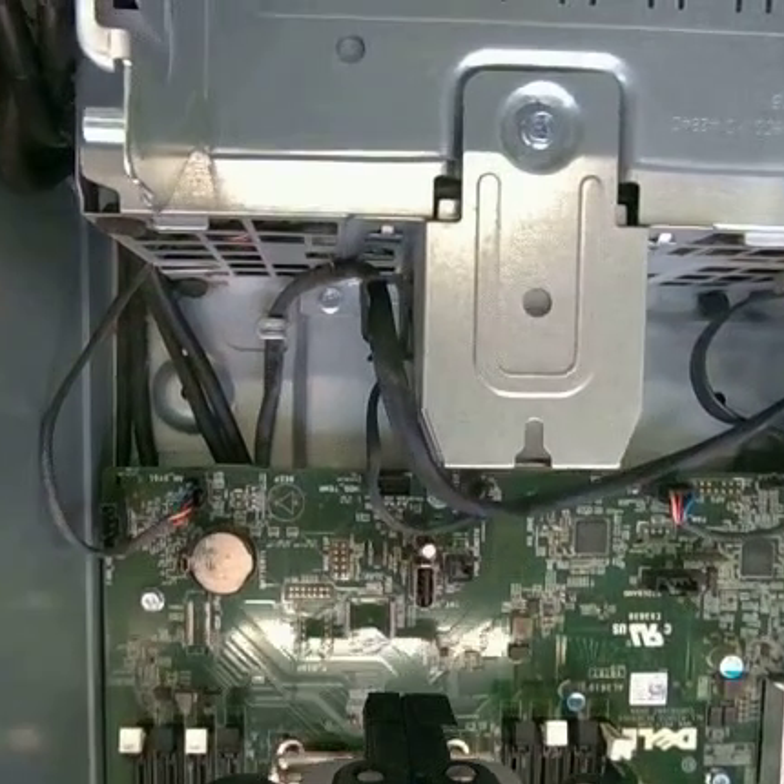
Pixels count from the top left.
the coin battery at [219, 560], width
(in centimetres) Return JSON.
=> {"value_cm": 2.1}
